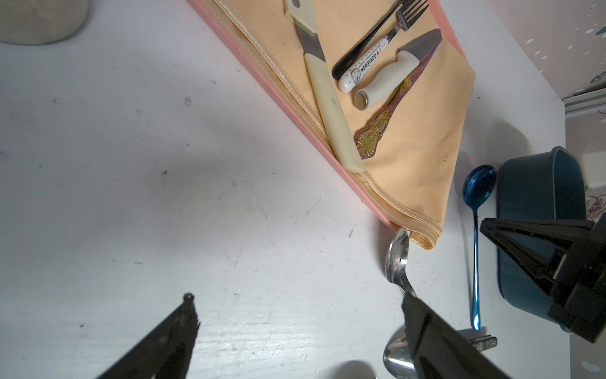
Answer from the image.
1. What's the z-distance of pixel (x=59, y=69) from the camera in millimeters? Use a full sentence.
The estimated depth of pixel (x=59, y=69) from the camera is 115 mm.
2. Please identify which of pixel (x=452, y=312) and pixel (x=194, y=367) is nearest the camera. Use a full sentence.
Of pixel (x=194, y=367) and pixel (x=452, y=312), the one nearer the lens is pixel (x=194, y=367).
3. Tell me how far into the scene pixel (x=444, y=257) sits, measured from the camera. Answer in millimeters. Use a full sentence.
In this image, the depth of pixel (x=444, y=257) is roughly 283 mm.
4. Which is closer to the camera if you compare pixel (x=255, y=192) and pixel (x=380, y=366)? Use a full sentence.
Of pixel (x=255, y=192) and pixel (x=380, y=366), the shallower in depth is pixel (x=255, y=192).
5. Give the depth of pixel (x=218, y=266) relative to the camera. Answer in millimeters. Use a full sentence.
The estimated depth of pixel (x=218, y=266) from the camera is 151 mm.
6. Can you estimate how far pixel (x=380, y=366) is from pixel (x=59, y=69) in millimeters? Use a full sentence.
The Euclidean distance from pixel (x=59, y=69) to pixel (x=380, y=366) measures 324 mm.
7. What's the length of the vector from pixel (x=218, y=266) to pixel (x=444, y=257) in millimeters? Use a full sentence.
The direct distance between pixel (x=218, y=266) and pixel (x=444, y=257) works out to 275 mm.
